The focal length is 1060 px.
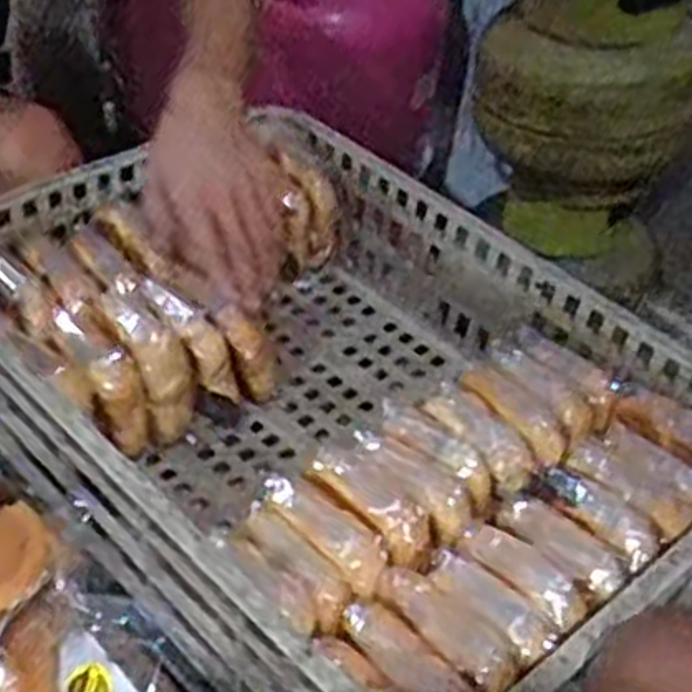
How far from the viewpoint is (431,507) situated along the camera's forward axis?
71.5cm

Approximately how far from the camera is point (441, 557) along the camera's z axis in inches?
26.88

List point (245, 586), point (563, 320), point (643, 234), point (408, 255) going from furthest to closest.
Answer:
1. point (643, 234)
2. point (408, 255)
3. point (563, 320)
4. point (245, 586)

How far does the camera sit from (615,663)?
52.8 centimetres

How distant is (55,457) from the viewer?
0.760 meters

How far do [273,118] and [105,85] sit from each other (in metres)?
0.670

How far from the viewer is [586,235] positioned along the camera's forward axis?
4.236 feet

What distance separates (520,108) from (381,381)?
0.520m

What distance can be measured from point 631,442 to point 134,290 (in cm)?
40.2

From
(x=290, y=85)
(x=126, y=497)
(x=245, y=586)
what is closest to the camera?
(x=245, y=586)

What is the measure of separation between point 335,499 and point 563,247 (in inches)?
28.54

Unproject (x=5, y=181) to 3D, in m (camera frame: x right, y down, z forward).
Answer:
(-0.287, -0.139, 0.896)

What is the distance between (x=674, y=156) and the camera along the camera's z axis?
45.22 inches

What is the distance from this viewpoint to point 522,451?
76.3 centimetres

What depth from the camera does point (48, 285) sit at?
0.853m

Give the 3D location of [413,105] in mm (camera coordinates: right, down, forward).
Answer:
(87, -311, 1379)

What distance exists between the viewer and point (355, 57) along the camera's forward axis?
4.287 feet

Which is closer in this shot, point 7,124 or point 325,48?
point 7,124

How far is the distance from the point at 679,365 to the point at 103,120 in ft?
3.561

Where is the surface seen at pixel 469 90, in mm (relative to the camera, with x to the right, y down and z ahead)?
(157, -325, 1355)

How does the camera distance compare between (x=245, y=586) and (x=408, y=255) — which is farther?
(x=408, y=255)

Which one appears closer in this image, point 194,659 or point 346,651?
point 346,651

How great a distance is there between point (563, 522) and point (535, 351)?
0.177m
